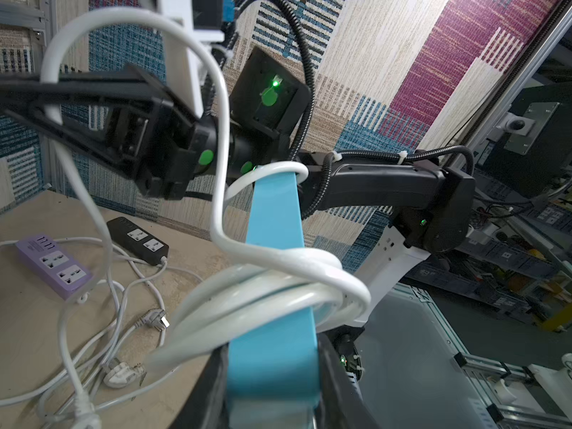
The plug @ (x=120, y=373) lies at roughly 36.6 centimeters from the camera.
Along the viewing axis, the black power strip @ (x=138, y=238) lies beyond the purple power strip @ (x=53, y=263) by 12.5 centimeters.
Seen from the camera, the spot at (x=350, y=97) lies at a depth of 59.5 centimeters.
Of the spot at (x=31, y=350) and the spot at (x=11, y=66), the one with the larger depth is the spot at (x=11, y=66).
In the real scene, the purple power strip @ (x=53, y=263) and the plug @ (x=120, y=373) are separated by 24.5 centimeters, point to point.
Looking at the spot at (x=395, y=193) and the spot at (x=116, y=100), the camera sits closer to the spot at (x=116, y=100).
The distance from the camera to the spot at (x=75, y=281) minus the distance to the spot at (x=400, y=190) comes out to 9.8 centimeters.
